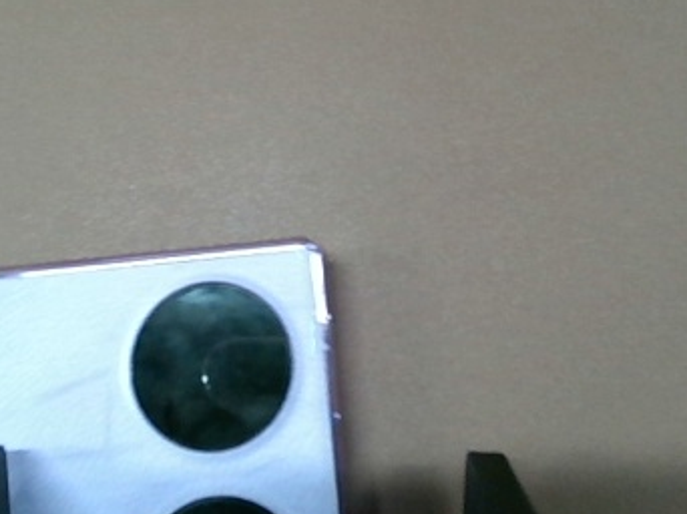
Figure out whether the phone lies left or right of the hand. left
Using the camera on the wrist, should the hand be nudged up or down to point right at the phone? up
What's the range from the camera to the phone? 154 millimetres
